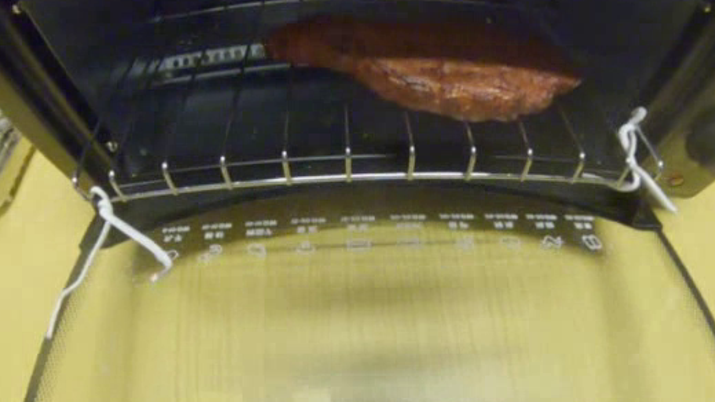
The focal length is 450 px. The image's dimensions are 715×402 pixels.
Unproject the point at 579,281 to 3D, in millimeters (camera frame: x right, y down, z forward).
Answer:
(112, 40, 199)

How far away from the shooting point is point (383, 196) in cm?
23.0

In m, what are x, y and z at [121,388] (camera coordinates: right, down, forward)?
(-0.112, 0.093, 0.168)

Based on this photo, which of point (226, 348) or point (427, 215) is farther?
point (427, 215)

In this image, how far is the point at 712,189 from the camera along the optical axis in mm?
242

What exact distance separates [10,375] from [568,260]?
314 mm

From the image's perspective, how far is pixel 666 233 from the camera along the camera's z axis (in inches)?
8.60

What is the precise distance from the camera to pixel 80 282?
20.1 cm

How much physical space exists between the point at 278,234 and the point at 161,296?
0.068m

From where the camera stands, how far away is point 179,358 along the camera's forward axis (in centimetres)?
17.7

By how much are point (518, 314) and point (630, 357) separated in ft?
0.213

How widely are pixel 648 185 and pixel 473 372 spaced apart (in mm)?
136

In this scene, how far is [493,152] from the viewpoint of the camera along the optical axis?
0.622ft

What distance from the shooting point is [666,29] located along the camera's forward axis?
136 mm

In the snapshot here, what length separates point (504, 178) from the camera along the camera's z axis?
7.46 inches

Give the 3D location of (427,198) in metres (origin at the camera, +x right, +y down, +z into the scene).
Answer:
(0.036, -0.002, 0.229)

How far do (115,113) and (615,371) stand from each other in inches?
10.84

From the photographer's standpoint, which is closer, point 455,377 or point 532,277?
point 455,377

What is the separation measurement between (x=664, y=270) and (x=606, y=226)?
4.5 cm

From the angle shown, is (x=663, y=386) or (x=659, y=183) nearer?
(x=663, y=386)

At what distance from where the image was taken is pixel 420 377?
0.557 feet
